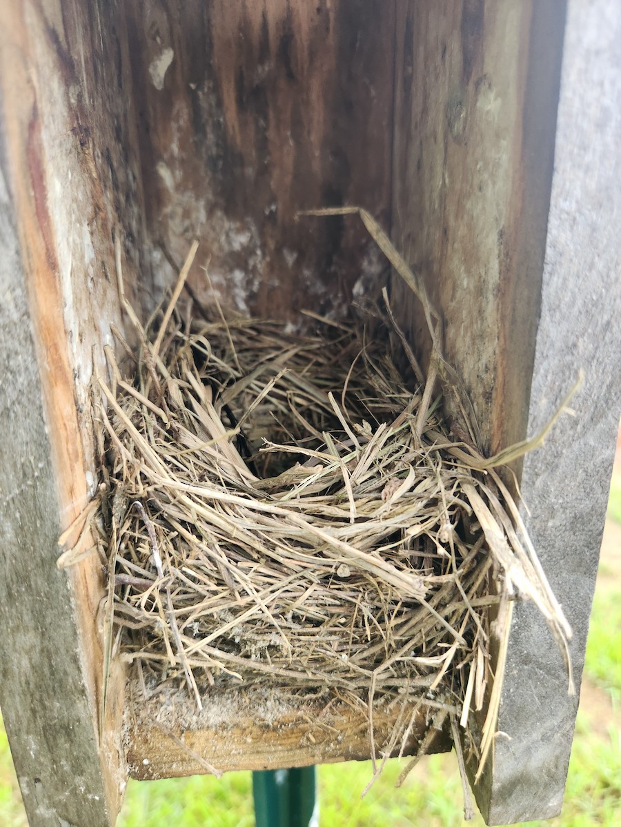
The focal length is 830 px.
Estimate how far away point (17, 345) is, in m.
0.222
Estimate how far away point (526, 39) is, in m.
0.224
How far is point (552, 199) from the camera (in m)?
0.219
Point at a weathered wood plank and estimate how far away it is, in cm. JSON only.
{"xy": [254, 731], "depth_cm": 27.3}
